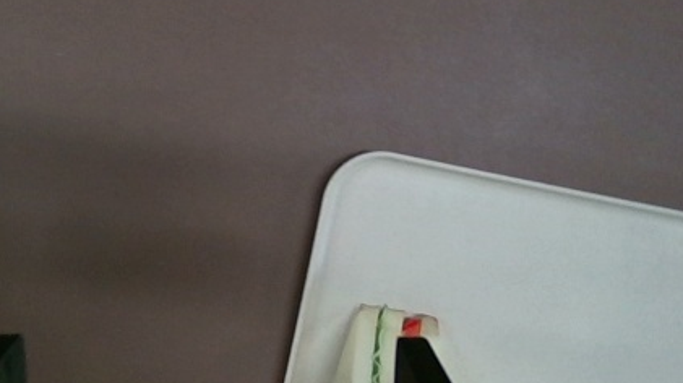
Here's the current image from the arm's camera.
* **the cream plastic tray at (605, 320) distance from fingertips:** 310mm
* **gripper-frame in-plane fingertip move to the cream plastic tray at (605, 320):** 220mm to the right, 89mm down
